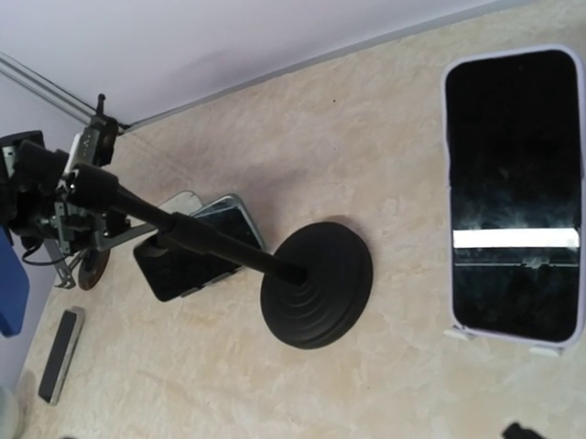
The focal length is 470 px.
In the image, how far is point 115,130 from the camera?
484mm

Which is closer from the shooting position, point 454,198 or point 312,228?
point 454,198

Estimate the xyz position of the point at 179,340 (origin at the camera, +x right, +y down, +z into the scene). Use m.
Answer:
(-0.121, 0.134, 0.501)

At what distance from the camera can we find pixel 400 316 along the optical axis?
33.7cm

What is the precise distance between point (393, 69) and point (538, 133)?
0.275 m

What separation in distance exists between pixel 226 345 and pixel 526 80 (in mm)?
353

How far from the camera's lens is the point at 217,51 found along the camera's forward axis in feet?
2.113

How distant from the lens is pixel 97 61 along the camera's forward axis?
75.2 cm

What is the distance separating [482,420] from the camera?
26.5 cm

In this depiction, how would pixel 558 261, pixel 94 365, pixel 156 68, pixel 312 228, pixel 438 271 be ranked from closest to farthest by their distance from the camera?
pixel 558 261, pixel 438 271, pixel 312 228, pixel 94 365, pixel 156 68

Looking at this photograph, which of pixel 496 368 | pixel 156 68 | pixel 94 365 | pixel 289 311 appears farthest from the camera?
pixel 156 68

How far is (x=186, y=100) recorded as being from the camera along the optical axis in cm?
80.1

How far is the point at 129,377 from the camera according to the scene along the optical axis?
21.07 inches

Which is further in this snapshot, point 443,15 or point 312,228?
point 443,15

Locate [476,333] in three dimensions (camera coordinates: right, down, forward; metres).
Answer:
(0.105, 0.063, 0.246)

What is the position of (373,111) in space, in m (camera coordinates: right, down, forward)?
(0.084, -0.108, 0.452)

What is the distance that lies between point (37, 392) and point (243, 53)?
0.617m

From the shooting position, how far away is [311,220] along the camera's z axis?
44.4 centimetres

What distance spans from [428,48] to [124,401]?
521 mm

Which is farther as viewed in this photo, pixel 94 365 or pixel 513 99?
pixel 94 365

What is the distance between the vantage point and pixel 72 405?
1.976 feet

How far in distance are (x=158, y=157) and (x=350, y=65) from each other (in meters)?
0.372

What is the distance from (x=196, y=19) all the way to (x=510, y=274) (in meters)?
0.524
